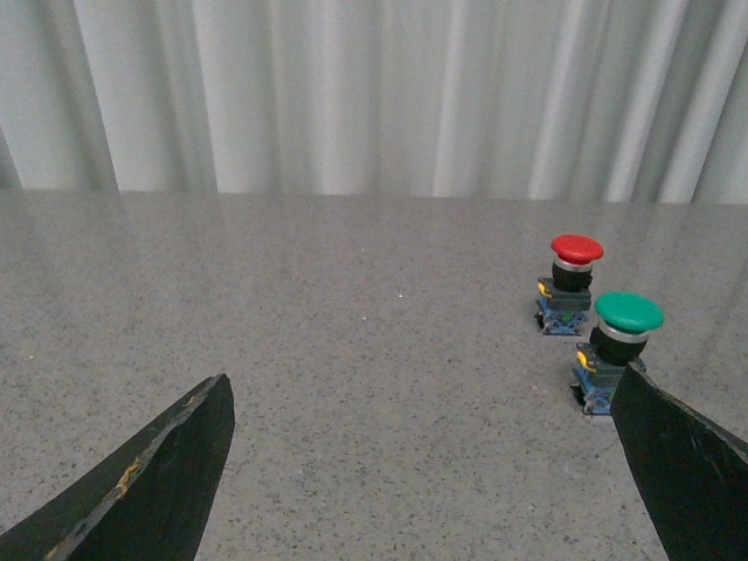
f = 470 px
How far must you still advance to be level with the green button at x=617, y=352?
0.144 m.
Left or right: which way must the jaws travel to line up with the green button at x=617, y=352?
Right.
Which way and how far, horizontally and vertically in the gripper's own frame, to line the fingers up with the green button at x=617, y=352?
0.138 m to the right / 0.104 m down.
